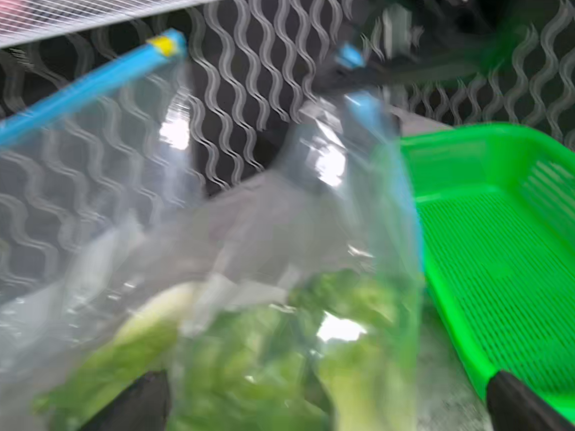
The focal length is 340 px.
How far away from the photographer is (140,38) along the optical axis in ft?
1.67

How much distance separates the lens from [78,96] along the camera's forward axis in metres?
0.21

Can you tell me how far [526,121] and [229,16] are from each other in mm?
582

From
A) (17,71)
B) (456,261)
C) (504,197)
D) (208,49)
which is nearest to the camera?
(456,261)

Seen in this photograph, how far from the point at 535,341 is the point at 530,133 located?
0.925 ft

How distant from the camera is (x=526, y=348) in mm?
330

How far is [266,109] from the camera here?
2.172ft

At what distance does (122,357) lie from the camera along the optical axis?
0.30m

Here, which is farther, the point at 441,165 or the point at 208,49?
the point at 208,49

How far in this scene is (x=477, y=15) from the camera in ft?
0.44

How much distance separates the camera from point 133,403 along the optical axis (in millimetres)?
86

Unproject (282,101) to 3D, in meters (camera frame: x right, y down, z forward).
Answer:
(-0.005, -0.217, 0.674)

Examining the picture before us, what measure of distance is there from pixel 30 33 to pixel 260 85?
0.36 meters

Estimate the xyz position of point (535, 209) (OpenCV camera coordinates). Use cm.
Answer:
(36.8, -0.8, 45.2)

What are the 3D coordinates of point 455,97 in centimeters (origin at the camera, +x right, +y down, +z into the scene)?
(38.5, -25.3, 71.0)

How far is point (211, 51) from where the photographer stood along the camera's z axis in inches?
22.33

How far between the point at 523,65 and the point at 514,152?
214 mm

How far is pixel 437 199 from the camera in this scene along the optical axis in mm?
516

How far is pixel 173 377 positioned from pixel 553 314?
39.4 centimetres

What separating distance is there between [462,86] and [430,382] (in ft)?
1.97

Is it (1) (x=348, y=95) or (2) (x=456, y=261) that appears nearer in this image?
(1) (x=348, y=95)

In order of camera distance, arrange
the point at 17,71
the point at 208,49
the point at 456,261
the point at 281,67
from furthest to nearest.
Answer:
the point at 281,67, the point at 208,49, the point at 17,71, the point at 456,261

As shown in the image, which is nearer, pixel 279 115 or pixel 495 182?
pixel 495 182
